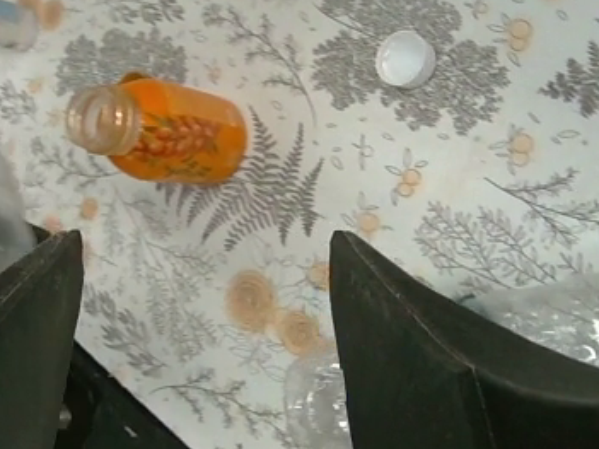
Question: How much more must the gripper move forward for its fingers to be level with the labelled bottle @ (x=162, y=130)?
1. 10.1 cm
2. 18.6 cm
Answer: 2. 18.6 cm

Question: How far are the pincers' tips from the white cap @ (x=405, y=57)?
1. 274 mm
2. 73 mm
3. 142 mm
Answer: 1. 274 mm

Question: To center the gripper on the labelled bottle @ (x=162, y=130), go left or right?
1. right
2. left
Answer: 2. left

